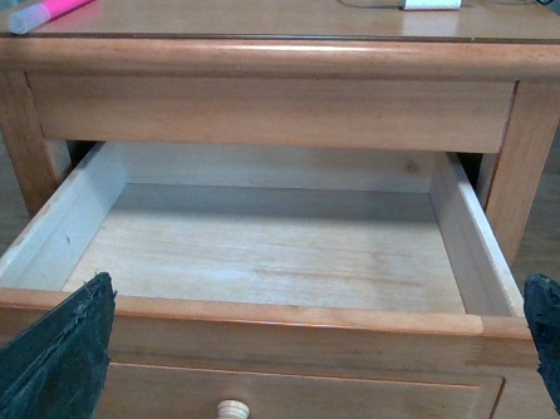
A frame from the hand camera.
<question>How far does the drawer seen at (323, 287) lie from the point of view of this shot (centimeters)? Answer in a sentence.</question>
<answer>The range from the camera to the drawer seen at (323, 287) is 40.8 cm.</answer>
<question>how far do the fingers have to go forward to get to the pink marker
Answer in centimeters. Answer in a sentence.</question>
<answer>Along the tool axis, the pink marker sits beyond the tool tip by 31.4 cm.</answer>
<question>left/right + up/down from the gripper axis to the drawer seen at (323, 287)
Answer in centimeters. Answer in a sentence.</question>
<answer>Aligning the claw with the drawer seen at (323, 287) in the gripper frame takes 3.5 cm right and 21.5 cm down.</answer>
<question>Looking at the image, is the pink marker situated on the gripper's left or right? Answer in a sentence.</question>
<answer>Relative to the gripper, the pink marker is on the left.</answer>
